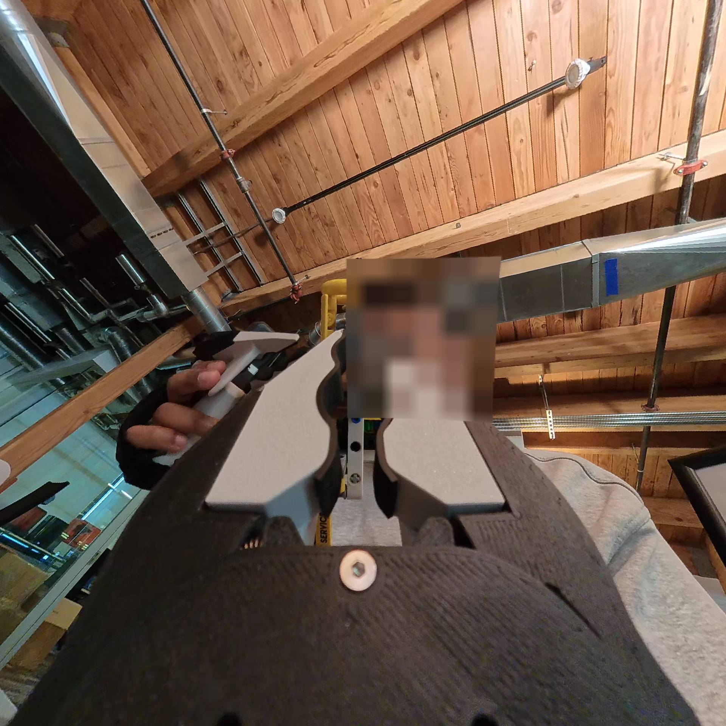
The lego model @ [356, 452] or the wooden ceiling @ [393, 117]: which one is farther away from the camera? The wooden ceiling
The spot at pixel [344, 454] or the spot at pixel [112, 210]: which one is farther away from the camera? The spot at pixel [112, 210]
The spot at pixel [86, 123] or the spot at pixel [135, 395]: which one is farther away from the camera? The spot at pixel [135, 395]
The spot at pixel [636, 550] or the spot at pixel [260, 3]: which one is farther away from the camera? The spot at pixel [260, 3]
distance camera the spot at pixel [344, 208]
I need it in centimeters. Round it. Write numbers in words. Two hundred sixty-five centimetres
